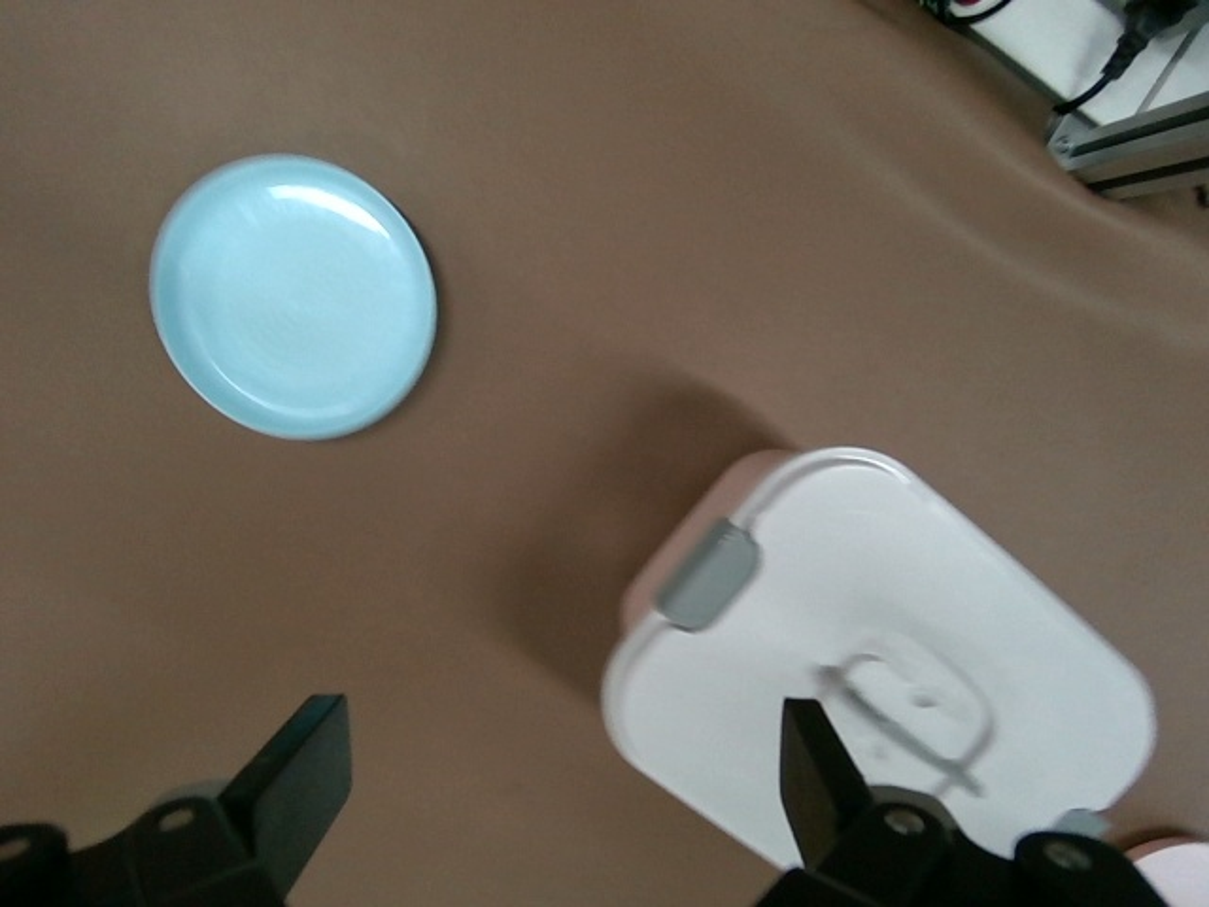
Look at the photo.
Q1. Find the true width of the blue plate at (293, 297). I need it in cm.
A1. Roughly 19.1 cm

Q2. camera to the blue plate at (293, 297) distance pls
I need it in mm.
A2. Roughly 503 mm

